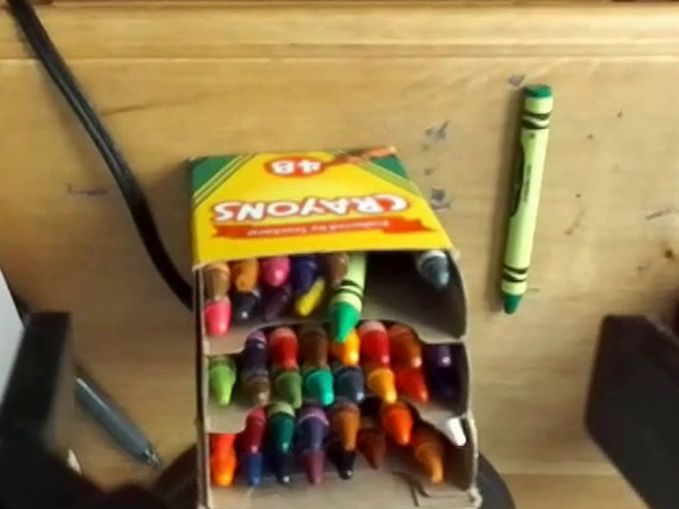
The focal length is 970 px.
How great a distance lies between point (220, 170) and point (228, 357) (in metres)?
0.088

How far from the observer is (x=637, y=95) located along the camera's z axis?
365 millimetres

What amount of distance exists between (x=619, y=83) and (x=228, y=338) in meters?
0.178

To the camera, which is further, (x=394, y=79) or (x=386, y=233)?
(x=394, y=79)

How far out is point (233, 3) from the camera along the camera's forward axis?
1.121 feet

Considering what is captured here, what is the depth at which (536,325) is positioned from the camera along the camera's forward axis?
15.79 inches

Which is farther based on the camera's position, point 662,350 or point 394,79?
point 394,79

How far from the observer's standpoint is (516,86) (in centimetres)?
35.6

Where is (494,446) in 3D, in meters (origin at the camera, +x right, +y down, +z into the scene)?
(0.062, 0.080, 0.425)

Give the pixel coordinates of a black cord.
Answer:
(69,84)

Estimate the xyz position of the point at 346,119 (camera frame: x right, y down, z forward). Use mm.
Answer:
(2, -48, 350)

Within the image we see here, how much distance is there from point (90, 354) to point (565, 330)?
187 mm

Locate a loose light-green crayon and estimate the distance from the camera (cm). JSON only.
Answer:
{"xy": [527, 199], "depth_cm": 36.8}

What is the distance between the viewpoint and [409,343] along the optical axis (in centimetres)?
27.4

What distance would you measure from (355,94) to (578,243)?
0.106m

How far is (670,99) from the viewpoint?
14.49 inches

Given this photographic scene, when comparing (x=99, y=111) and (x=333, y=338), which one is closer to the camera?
(x=333, y=338)

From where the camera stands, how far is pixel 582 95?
0.362 meters

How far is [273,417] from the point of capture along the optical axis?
10.71 inches
